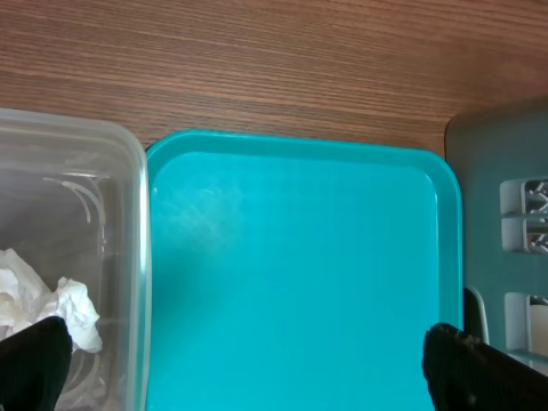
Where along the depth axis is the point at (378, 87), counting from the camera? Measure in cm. 36.0 cm
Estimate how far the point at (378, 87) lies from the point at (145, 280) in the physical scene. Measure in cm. 28.8 cm
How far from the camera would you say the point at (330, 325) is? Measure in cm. 32.2 cm
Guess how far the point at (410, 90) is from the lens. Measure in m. 0.375 m
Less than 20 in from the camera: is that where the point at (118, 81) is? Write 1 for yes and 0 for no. 1
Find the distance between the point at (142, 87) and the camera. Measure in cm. 27.5 cm
